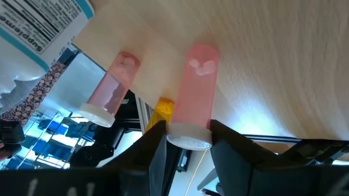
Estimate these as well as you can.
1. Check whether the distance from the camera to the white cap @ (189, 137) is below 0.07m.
nope
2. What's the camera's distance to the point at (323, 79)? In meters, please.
0.117m
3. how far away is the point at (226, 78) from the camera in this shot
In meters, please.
0.147m
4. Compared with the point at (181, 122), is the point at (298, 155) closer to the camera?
nope
